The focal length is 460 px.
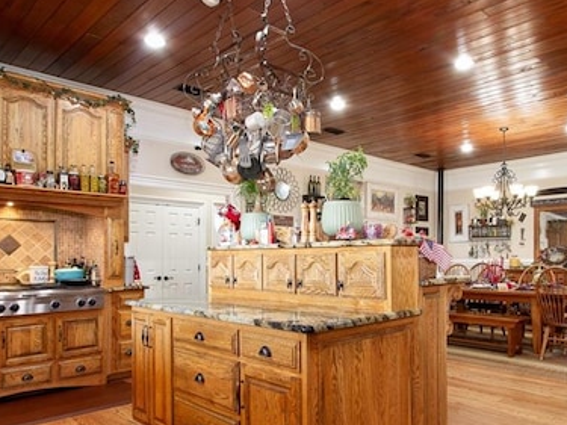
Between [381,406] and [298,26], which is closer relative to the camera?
[381,406]

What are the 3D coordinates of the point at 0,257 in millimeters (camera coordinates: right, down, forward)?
(-2643, 453, 4652)

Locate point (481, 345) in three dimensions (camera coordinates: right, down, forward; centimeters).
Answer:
(255, 171, 547)

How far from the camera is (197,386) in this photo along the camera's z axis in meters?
2.60

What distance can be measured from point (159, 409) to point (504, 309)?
14.5 feet

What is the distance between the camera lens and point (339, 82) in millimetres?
4867

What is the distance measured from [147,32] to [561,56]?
357 centimetres

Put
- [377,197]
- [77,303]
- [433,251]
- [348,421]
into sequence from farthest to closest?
[377,197] > [77,303] > [433,251] > [348,421]

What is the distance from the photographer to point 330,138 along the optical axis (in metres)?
7.19

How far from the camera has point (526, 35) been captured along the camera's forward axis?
11.9 feet

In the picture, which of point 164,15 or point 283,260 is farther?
point 164,15

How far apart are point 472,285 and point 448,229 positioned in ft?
12.0

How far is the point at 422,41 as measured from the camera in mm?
3854

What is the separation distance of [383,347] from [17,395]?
11.7ft

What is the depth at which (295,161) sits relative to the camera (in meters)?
7.26

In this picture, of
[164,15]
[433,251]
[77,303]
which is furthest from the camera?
[77,303]

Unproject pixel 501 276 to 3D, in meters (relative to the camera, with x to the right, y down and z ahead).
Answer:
(3.13, 0.91, 6.15)

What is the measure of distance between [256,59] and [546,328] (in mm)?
4260

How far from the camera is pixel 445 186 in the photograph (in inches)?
375

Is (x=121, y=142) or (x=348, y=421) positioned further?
(x=121, y=142)

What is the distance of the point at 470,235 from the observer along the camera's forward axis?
8.90 metres

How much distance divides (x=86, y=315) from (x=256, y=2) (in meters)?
3.11

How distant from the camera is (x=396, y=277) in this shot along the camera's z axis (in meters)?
2.31
